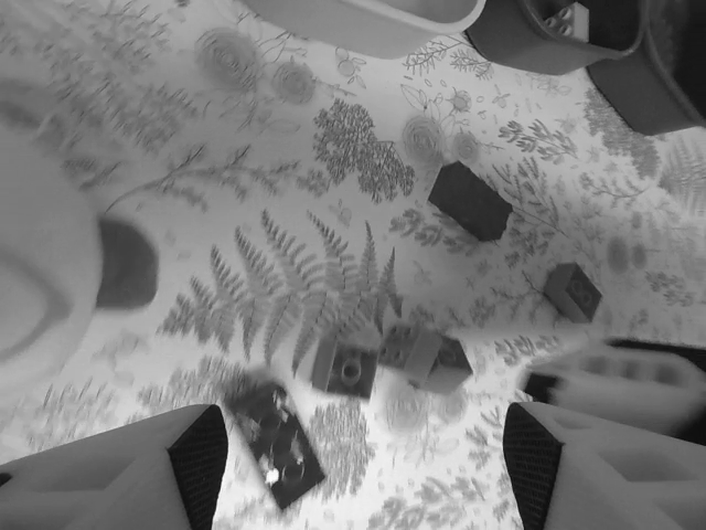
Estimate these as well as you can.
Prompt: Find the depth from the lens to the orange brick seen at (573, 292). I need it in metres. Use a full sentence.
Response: From where the picture was taken, the orange brick seen at (573, 292) is about 0.366 m away.

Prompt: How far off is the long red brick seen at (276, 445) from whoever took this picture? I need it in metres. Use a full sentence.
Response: The long red brick seen at (276, 445) lies at roughly 0.234 m from the camera.

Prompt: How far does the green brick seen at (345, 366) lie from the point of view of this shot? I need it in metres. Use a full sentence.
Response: The distance between the lens and the green brick seen at (345, 366) is 0.259 m.

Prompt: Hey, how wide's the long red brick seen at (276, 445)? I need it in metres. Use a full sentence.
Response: The breadth of the long red brick seen at (276, 445) is about 0.031 m.

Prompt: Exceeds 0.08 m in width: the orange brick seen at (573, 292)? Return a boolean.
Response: false

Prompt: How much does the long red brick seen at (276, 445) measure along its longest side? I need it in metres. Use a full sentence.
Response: The real-world length of the long red brick seen at (276, 445) comes to approximately 0.067 m.

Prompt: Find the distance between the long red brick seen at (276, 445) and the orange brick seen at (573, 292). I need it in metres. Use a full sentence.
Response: The long red brick seen at (276, 445) and the orange brick seen at (573, 292) sit about 0.276 m from each other.

